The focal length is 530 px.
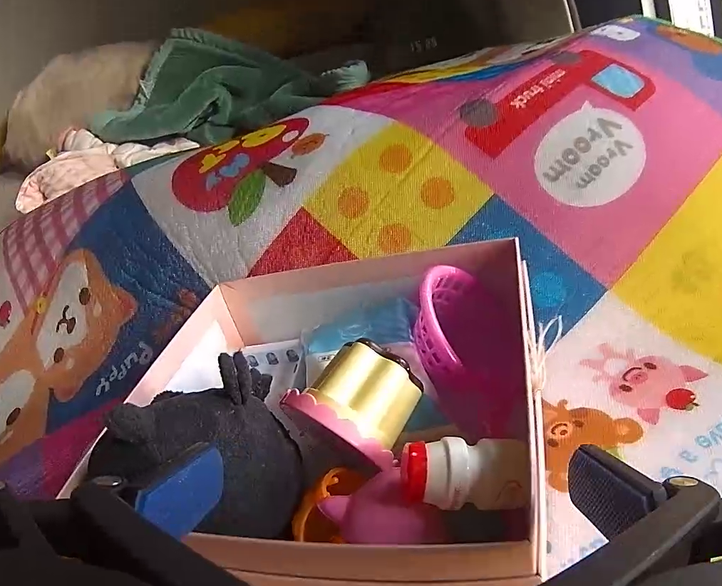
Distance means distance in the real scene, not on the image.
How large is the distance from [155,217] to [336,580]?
1.233 feet

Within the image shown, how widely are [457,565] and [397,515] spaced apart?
4.0 cm

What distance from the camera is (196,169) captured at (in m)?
0.447

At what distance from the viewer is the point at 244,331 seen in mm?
344

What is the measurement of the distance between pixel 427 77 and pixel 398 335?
1.162 feet

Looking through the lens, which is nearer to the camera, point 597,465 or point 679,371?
point 597,465

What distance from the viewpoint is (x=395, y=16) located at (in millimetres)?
880

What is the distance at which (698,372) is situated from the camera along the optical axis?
0.252 metres

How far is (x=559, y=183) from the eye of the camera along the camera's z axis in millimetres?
338

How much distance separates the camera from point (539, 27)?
0.604m

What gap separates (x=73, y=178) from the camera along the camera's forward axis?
732mm

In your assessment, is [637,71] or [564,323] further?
[637,71]

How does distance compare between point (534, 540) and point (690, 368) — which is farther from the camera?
point (690, 368)

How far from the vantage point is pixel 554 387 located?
27.9cm

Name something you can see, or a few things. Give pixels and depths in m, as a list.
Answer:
- red cap (415,472): 0.173 m
- pink basket (451,325): 0.262 m

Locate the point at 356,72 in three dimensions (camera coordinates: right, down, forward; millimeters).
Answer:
(-11, -327, 743)

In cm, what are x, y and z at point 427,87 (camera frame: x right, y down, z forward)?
(5.8, -18.6, 45.3)

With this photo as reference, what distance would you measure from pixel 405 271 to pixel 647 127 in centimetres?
21.7
